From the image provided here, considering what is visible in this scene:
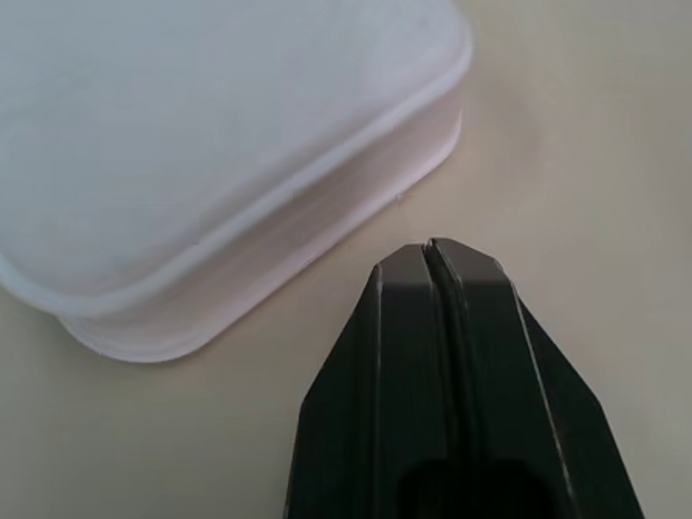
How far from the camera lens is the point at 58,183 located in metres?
0.09

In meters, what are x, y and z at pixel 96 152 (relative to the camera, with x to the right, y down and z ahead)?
(-0.037, -0.016, 0.093)

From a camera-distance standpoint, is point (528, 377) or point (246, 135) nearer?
point (528, 377)

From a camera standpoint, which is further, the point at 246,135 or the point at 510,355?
the point at 246,135

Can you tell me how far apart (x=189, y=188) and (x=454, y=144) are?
54 millimetres

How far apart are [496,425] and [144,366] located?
6.4 centimetres

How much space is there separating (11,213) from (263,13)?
1.97 inches

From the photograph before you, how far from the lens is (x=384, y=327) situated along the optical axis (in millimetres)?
67

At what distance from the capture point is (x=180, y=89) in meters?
0.10

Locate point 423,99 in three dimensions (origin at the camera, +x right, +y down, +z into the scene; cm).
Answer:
(1.2, -2.5, 9.5)

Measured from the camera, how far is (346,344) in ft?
0.23

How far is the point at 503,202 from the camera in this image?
0.373 ft

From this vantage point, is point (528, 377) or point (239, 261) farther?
point (239, 261)

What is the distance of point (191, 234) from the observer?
0.272 feet

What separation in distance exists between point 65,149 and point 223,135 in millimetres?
24

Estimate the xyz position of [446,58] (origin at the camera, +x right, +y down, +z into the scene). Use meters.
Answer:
(0.016, -0.033, 0.097)

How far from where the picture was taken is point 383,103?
0.09m

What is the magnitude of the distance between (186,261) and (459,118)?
6.0 centimetres

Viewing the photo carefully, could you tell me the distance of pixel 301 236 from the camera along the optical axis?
0.10 metres

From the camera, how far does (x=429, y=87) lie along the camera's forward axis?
95 mm
